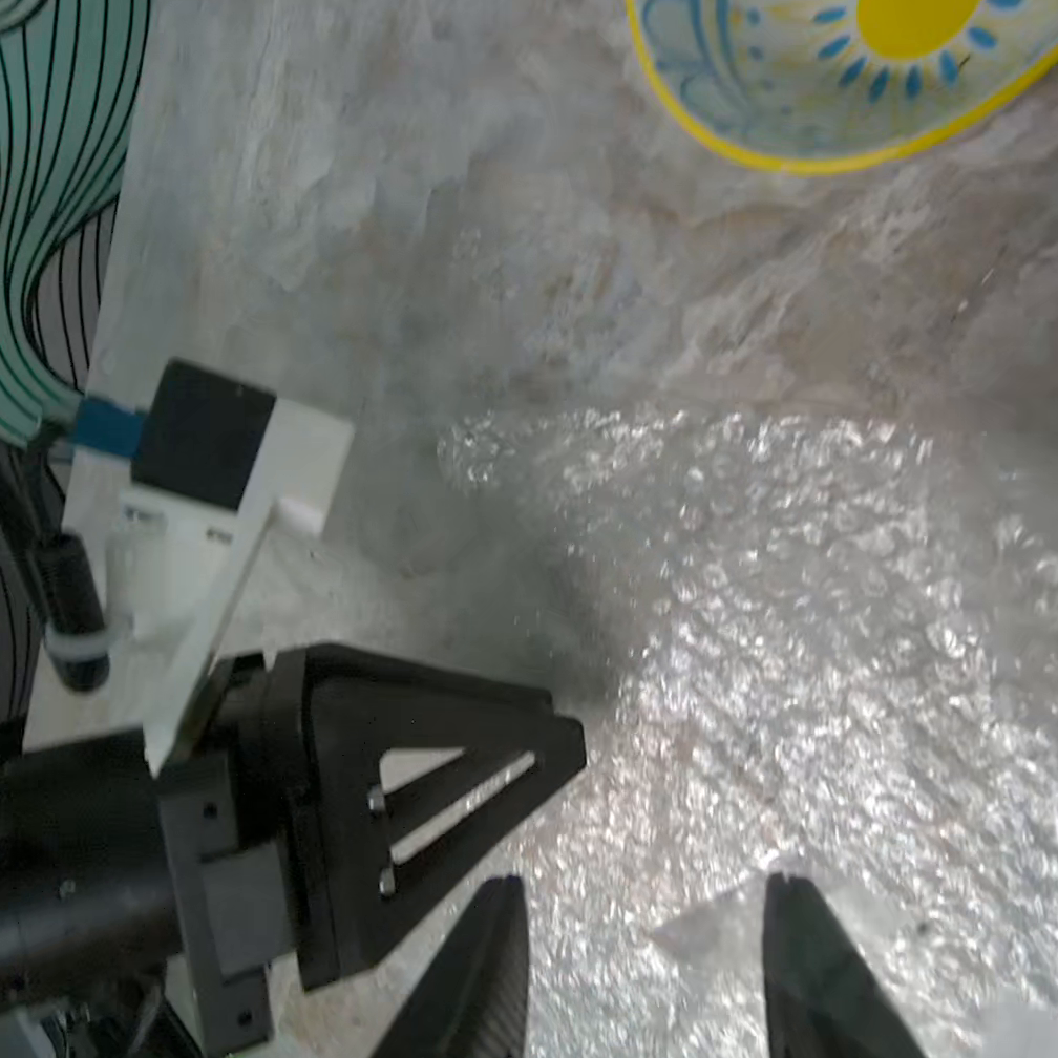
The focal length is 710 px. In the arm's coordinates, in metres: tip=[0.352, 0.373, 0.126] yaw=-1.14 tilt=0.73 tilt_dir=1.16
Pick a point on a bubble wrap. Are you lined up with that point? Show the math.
Bubble wrap: at (889, 710)
Spot straight below the gripper: (846, 740)
Offset right in the image ≈ 0.012 m
Offset up in the image ≈ 0.009 m
Image right, in the arm's axes = (cos(yaw), sin(yaw)) = (cos(-1.14), sin(-1.14)) = (0.418, -0.909)
Image up, in the arm's axes = (-sin(yaw), cos(yaw)) = (0.909, 0.418)
Move = offset right × image right + offset up × image up = 0.012 × (0.418, -0.909) + 0.009 × (0.909, 0.418) = (0.013, -0.007) m
Goal = tip + move = (0.352, 0.373) + (0.013, -0.007) = (0.365, 0.366) m
Distance to move = √(0.013² + (-0.007)²) = 0.015 m
Lined up (within 0.02 m)? 0.015 < 0.02, so yes
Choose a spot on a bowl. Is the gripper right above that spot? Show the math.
Bowl: at (840, 27)
Spot straight below the gripper: (846, 740)
Offset right in the image ≈ 0.002 m
Offset up in the image ≈ 0.185 m
Image right, in the arm's axes = (cos(yaw), sin(yaw)) = (cos(-1.14), sin(-1.14)) = (0.418, -0.909)
Image up, in the arm's axes = (-sin(yaw), cos(yaw)) = (0.909, 0.418)
Move = offset right × image right + offset up × image up = 0.002 × (0.418, -0.909) + 0.185 × (0.909, 0.418) = (0.169, 0.076) m
Goal = tip + move = (0.352, 0.373) + (0.169, 0.076) = (0.521, 0.449) m
Distance to move = √(0.169² + 0.076²) = 0.185 m
Lined up (within 0.02 m)? 0.185 ≥ 0.02, so no
